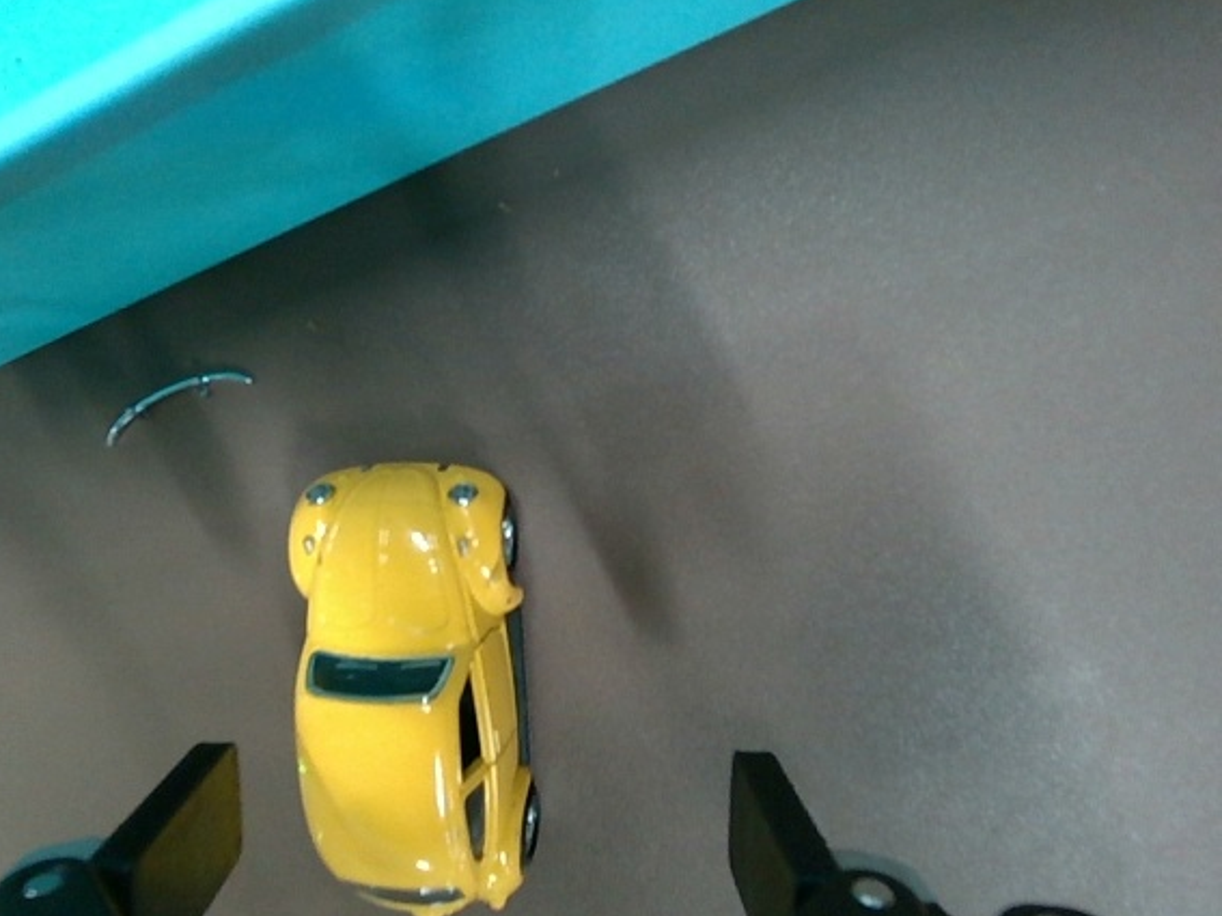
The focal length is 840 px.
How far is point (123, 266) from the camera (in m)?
0.155
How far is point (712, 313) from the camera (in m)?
0.171
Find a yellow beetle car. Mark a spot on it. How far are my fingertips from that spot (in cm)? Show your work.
Where the fingertips would meet: at (486, 797), depth ≈ 16.4 cm
Yellow beetle car: at (410, 684), depth ≈ 16.7 cm
Forward = object depth − fingertip depth = 16.7 − 16.4 = 0.3 cm
Right of the fingertips ≈ -1.5 cm
Down from the fingertips ≈ -2.2 cm
Straight-line distance = √(forward² + right² + down²) = √(0.3² + (-1.5)² + (-2.2)²) = 2.7 cm
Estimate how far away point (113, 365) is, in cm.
19.7
